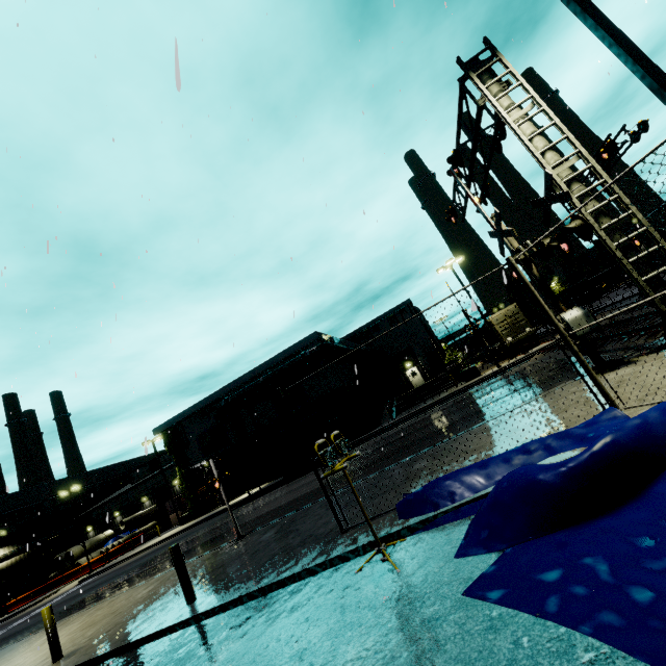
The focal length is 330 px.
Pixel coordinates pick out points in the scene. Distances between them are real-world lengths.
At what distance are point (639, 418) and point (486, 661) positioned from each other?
9.89 ft

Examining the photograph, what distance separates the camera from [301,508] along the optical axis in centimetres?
1099

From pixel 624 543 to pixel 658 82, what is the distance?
22.8 feet

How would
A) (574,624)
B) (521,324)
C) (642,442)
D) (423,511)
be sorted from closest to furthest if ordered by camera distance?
(574,624)
(642,442)
(423,511)
(521,324)

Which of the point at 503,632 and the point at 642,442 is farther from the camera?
the point at 642,442

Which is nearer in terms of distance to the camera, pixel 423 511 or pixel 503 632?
pixel 503 632

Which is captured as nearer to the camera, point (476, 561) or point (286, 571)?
point (476, 561)

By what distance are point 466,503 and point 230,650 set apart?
388 cm

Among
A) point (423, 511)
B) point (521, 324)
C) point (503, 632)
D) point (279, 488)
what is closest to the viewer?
point (503, 632)

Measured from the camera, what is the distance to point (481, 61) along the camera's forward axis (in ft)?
30.4

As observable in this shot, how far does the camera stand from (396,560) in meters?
4.66

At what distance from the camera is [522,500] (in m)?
3.71

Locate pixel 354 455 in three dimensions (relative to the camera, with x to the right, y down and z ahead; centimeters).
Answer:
(35, 201, 546)

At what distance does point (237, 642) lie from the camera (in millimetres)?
4676

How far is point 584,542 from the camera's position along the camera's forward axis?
304cm

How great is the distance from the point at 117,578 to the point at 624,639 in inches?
1123

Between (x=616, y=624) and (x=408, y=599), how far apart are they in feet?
6.83

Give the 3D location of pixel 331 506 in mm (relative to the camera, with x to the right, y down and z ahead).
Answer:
(-31, 3417, 6566)

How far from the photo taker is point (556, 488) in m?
3.52

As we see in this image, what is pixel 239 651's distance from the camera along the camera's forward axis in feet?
14.4

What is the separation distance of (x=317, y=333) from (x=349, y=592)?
28.3 meters

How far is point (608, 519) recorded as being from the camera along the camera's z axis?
3191 mm

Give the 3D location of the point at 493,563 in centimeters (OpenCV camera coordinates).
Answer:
(166, 238, 344)
